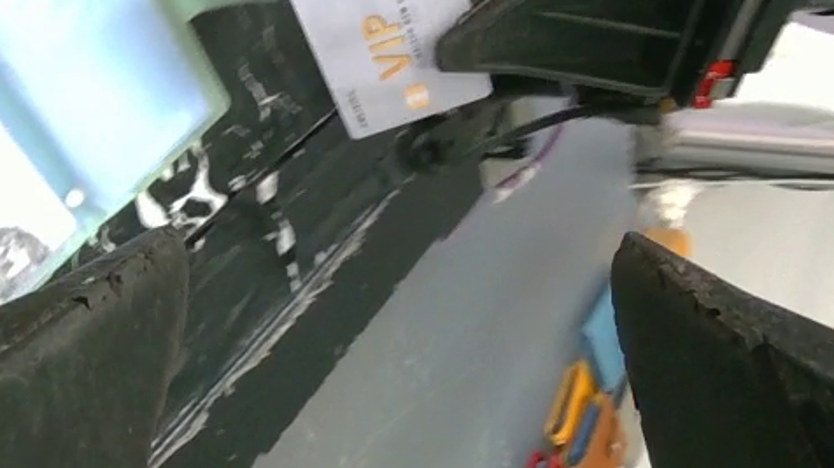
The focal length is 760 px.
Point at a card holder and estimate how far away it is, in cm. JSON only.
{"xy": [573, 393], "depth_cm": 69.9}
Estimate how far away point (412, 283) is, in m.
0.468
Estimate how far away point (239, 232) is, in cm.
34.7
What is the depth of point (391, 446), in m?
0.464
